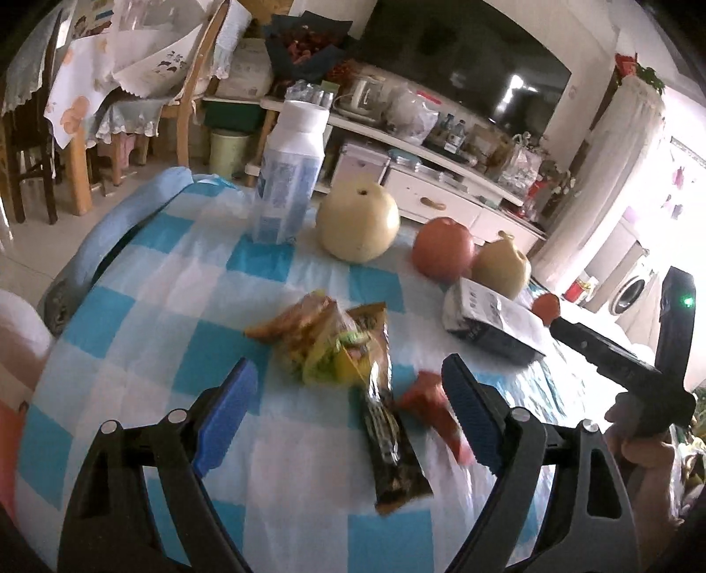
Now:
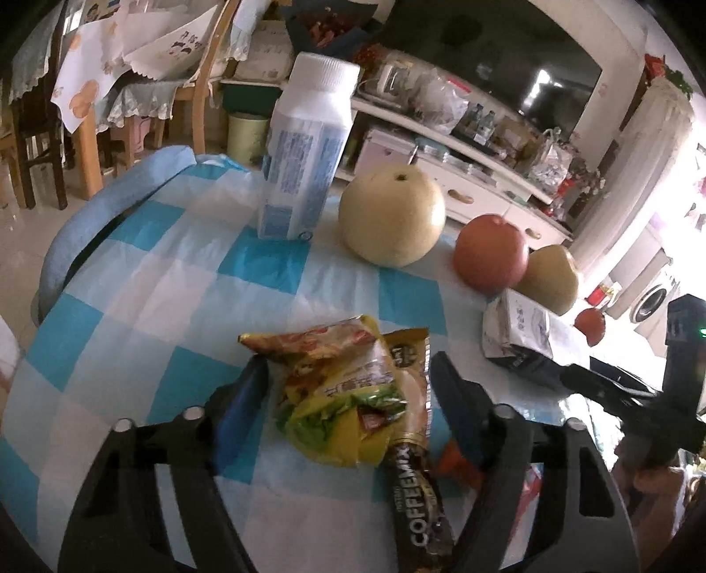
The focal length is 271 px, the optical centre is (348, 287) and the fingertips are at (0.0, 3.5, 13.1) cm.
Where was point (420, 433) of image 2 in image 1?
[383, 378]
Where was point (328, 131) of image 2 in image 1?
[307, 161]
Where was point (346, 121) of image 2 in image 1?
[319, 153]
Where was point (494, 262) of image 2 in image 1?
[445, 254]
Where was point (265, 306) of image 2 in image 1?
[264, 291]
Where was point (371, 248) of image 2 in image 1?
[341, 248]
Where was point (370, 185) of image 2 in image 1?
[339, 199]
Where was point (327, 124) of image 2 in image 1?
[306, 157]
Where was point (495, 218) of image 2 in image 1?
[445, 219]
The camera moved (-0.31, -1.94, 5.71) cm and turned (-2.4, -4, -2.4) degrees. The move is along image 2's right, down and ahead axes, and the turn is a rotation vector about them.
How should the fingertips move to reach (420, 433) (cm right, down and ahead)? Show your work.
In image 1: (383, 378)
Lens distortion: too large to triangulate
Depth by eye ≈ 11.9 cm
Right of the camera ≈ 3.6 cm
Down from the camera ≈ 7.3 cm
From the fingertips = (right, down, depth) - fingertips = (3.6, 7.3, 11.9) - (0.0, 3.5, 13.1) = (3.6, 3.8, -1.2) cm
Between the fingers? no
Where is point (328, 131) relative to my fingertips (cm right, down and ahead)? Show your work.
In image 1: (307, 161)
Lens distortion: too large to triangulate
Depth by eye ≈ 13.8 cm
Right of the camera ≈ -1.2 cm
Down from the camera ≈ -9.1 cm
From the fingertips = (right, down, depth) - fingertips = (-1.2, -9.1, 13.8) - (0.0, 3.5, 13.1) = (-1.2, -12.6, 0.7) cm
Between the fingers? no
